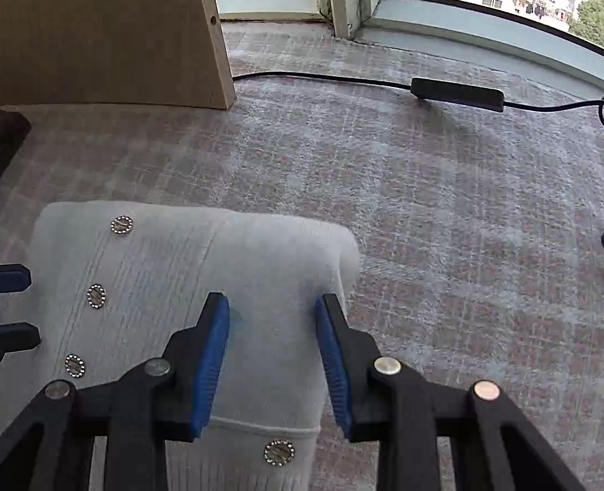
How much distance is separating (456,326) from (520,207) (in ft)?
0.273

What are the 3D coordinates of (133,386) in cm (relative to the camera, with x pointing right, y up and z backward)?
(-3.7, -3.3, -6.6)

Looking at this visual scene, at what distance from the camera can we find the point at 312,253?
116mm

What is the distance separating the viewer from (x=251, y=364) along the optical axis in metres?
0.106

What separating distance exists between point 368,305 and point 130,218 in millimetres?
119

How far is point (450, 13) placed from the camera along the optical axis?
9.17 inches

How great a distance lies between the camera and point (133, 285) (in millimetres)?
119

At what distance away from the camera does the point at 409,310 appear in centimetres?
16.3

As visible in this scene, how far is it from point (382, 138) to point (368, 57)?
0.087m

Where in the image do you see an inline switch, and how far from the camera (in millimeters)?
(456, 94), 200 millimeters

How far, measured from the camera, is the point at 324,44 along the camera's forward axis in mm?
251

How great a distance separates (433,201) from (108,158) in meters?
0.240

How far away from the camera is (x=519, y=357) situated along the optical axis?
14.3cm

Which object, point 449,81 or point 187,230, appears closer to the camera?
point 187,230

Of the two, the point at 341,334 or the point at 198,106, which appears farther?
the point at 198,106

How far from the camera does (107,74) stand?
24.7 cm

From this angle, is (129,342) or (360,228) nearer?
(129,342)

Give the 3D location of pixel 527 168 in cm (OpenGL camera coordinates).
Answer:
(14.9, 4.5, -18.2)
